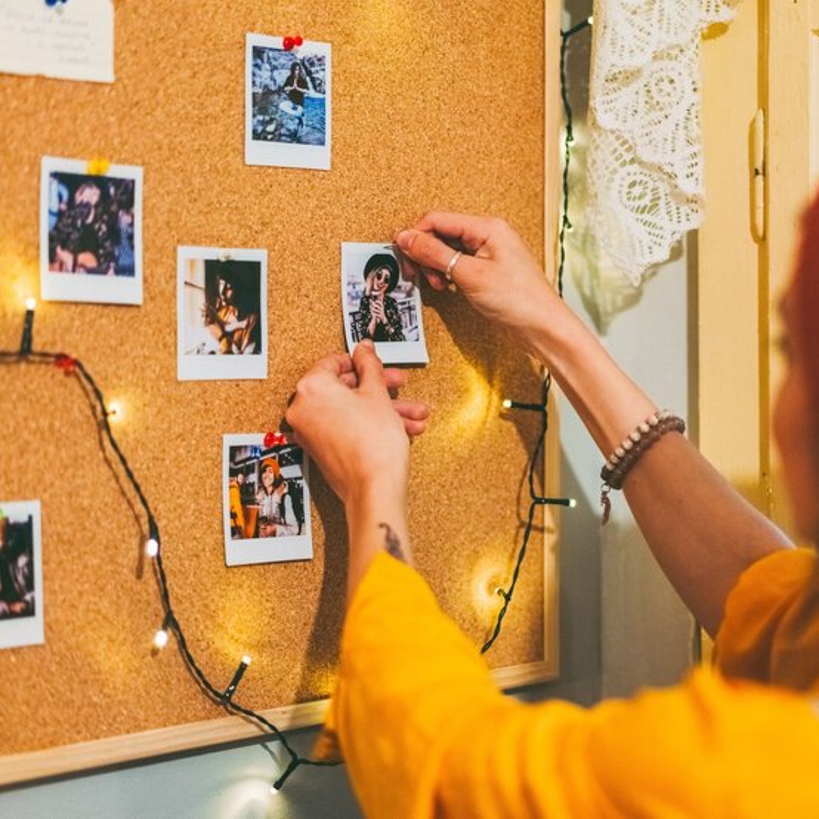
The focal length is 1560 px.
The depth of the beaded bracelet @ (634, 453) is 96.4 centimeters.
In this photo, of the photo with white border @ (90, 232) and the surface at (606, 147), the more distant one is the surface at (606, 147).
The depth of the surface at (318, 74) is 93.8 centimeters.
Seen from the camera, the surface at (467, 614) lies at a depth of 101.0 centimeters.
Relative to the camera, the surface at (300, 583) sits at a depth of 94.2 centimeters.
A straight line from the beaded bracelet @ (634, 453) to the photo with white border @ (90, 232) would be 34.7 centimeters long.
